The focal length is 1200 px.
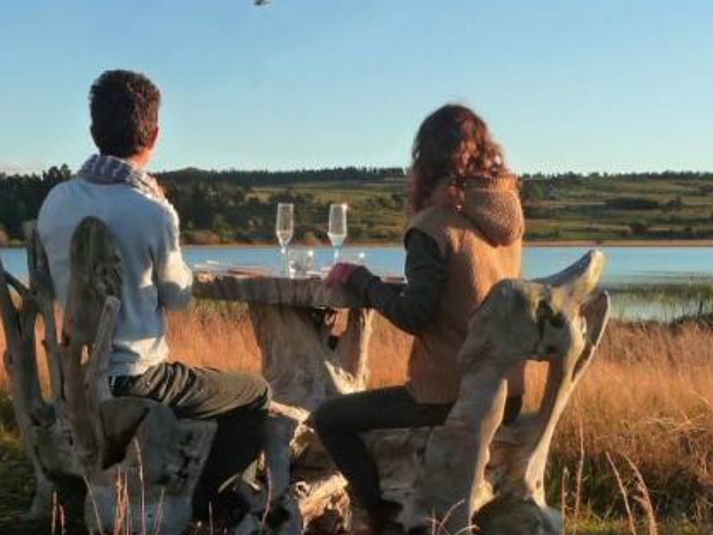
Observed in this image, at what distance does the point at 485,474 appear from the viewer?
4.64m

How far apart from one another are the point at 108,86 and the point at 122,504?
5.20 ft

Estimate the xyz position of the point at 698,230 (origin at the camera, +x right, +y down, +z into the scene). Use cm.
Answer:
(1674, -176, 6092)

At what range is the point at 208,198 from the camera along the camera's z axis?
30509 millimetres

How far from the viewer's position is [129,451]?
4.11 meters

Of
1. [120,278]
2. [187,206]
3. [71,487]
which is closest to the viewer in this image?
[120,278]

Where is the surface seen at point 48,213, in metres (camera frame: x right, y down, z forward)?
(-1.09, -0.19, 4.21)

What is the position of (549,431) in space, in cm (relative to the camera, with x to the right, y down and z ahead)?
(72, 62, 456)

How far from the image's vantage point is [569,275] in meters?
4.30

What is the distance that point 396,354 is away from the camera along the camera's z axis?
1001 centimetres

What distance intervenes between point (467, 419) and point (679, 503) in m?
2.50

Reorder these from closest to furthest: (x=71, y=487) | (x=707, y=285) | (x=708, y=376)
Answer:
(x=71, y=487) < (x=708, y=376) < (x=707, y=285)

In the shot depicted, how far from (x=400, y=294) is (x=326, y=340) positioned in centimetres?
121

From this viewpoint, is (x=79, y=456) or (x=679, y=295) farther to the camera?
(x=679, y=295)

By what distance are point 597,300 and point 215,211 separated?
23786 mm

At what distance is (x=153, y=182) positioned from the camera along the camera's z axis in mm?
4300

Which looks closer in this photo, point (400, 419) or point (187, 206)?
point (400, 419)

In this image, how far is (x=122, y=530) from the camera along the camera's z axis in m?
4.07

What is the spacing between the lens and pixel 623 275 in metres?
40.7

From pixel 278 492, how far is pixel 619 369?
525 cm

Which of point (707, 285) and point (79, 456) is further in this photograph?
point (707, 285)

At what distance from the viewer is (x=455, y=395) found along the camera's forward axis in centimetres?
443

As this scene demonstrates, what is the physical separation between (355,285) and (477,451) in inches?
31.6
